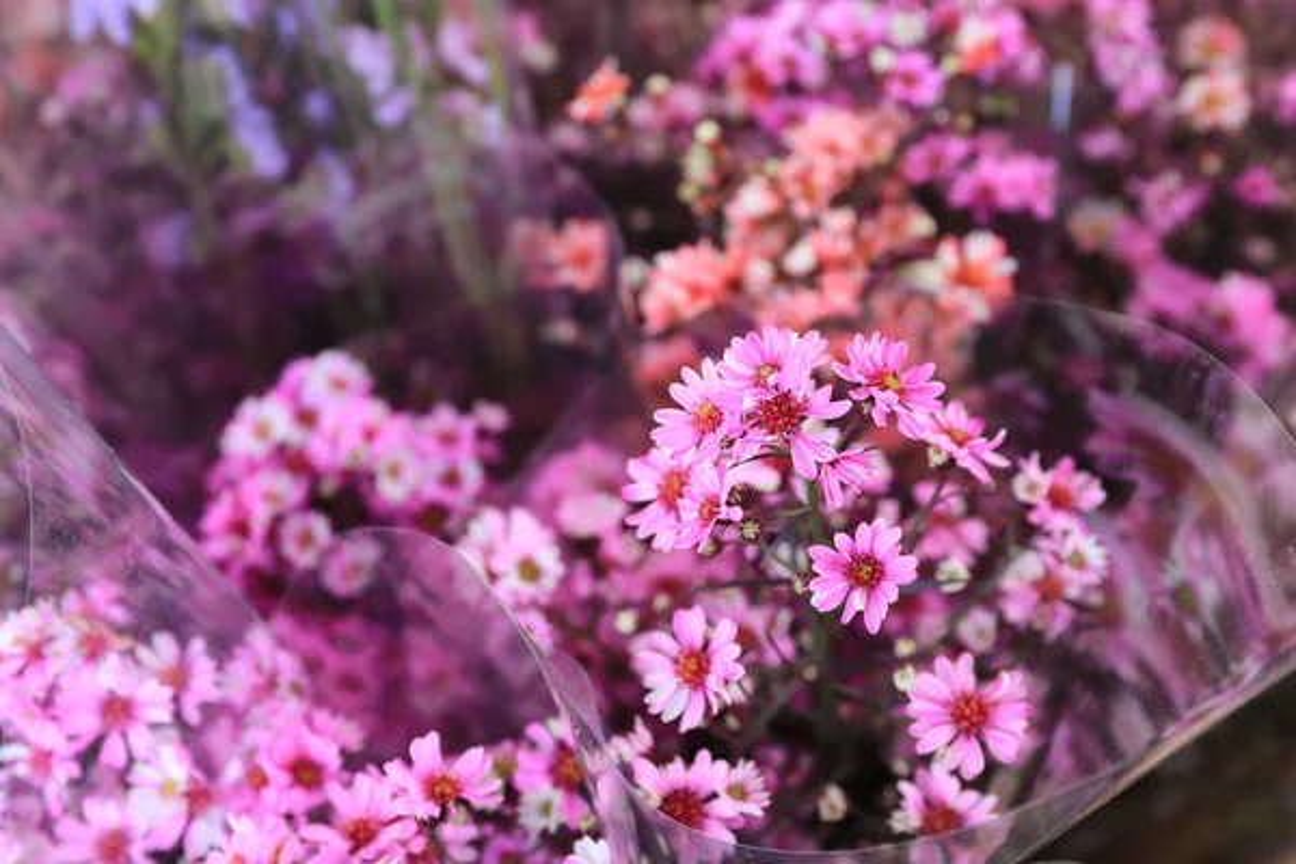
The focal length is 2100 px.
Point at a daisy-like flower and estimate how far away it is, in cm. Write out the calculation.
Location: (687, 668)
Endpoints: (664, 720), (722, 618)
Size in pixels = √((722 − 664)² + (720 − 618)²) = 117 px
Physical size ≈ 2.4 cm
Depth = focal length × physical size / size in pixels = 2100 × 2.4 / 117 = 43.1 cm
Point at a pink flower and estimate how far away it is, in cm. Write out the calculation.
Location: (968, 716)
Endpoints: (910, 698), (1024, 733)
Size in pixels = √((1024 − 910)² + (733 − 698)²) = 119 px
Physical size ≈ 2.5 cm
Depth = focal length × physical size / size in pixels = 2100 × 2.5 / 119 = 44.1 cm
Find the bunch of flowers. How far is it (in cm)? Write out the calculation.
Location: (335, 474)
Endpoints: (199, 523), (506, 415)
Size in pixels = √((506 − 199)² + (523 − 415)²) = 325 px
Physical size ≈ 9.1 cm
Depth = focal length × physical size / size in pixels = 2100 × 9.1 / 325 = 58.8 cm
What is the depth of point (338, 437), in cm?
59.0
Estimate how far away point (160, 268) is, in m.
0.692
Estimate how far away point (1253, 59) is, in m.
0.728
